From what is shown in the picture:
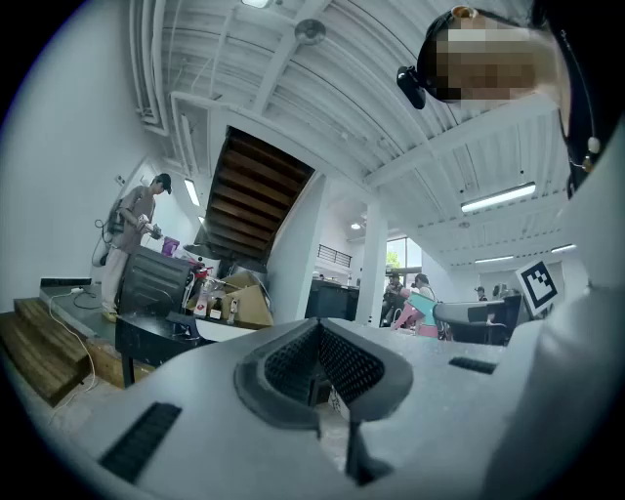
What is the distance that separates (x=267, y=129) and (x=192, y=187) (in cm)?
207.6

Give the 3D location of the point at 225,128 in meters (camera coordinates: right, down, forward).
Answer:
(-0.999, -1.354, 1.225)

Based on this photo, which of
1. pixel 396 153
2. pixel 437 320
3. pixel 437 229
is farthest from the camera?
pixel 437 229

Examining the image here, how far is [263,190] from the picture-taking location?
2005 mm

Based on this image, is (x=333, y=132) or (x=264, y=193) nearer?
(x=333, y=132)

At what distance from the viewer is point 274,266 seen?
7.964 feet

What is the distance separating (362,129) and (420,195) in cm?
147.1

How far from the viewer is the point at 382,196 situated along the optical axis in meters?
2.076

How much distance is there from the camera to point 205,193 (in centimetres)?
306.3

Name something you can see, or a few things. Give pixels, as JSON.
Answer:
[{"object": "person", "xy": [133, 234]}, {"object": "bottle", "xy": [420, 311]}]

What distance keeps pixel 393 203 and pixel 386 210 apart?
0.428 m

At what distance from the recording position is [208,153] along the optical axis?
158.0cm

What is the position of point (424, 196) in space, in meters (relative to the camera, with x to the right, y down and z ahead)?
(1.804, -0.857, 2.016)

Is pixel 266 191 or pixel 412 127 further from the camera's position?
pixel 266 191

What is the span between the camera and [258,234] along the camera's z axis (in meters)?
2.541

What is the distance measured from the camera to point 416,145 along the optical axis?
1288mm

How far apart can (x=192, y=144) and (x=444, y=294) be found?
766.3 cm

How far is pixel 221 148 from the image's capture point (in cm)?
149.7
